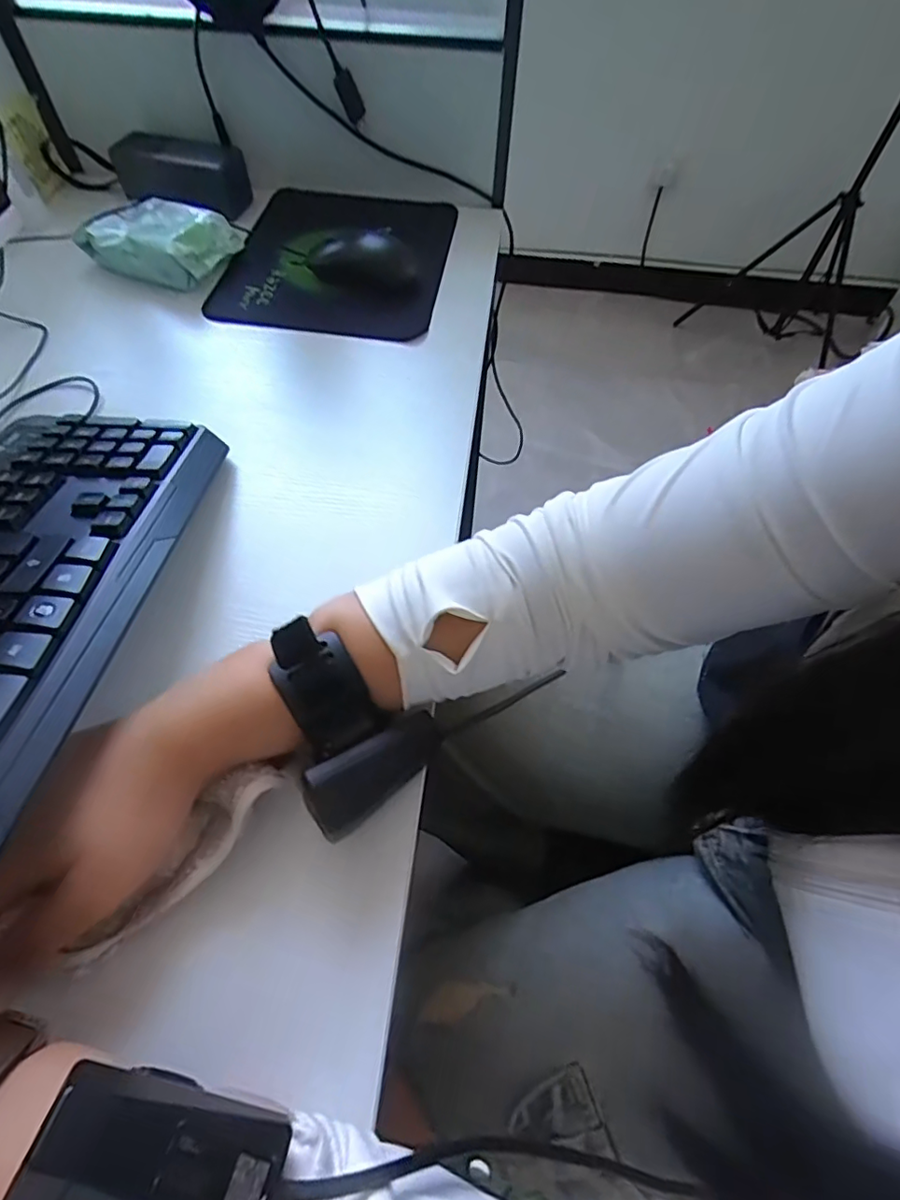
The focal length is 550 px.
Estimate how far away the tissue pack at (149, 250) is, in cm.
52.6
